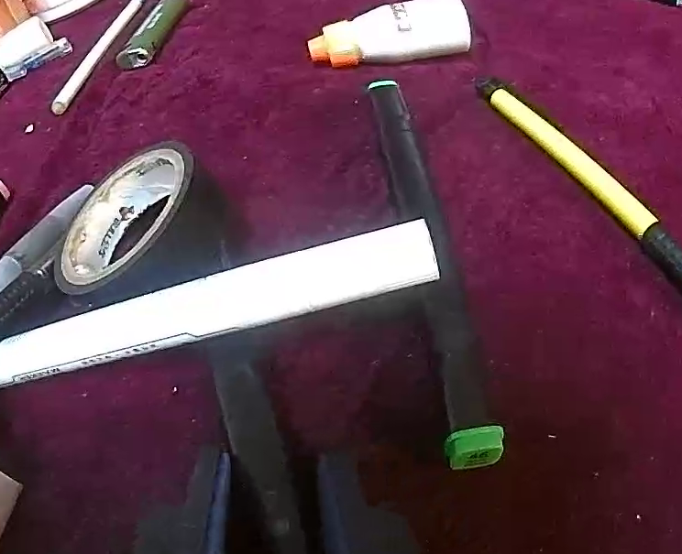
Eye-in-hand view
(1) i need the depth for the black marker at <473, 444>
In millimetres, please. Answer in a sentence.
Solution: Relative to the camera, the black marker at <473, 444> sits at a depth of 117 mm.
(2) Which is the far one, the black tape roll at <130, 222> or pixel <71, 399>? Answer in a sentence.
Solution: Of the two, the black tape roll at <130, 222> and pixel <71, 399>, the farther is the black tape roll at <130, 222>.
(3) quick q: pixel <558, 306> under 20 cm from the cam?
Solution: Yep.
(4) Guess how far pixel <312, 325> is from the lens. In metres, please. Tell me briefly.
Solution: Looking through the camera, pixel <312, 325> is about 0.157 m away.
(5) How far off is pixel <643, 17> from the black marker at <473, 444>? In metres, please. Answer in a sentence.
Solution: The 3D distance between the black marker at <473, 444> and pixel <643, 17> comes to 0.272 m.
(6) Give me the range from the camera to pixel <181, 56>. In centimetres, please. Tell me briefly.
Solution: From the lens, pixel <181, 56> is about 27.8 cm away.
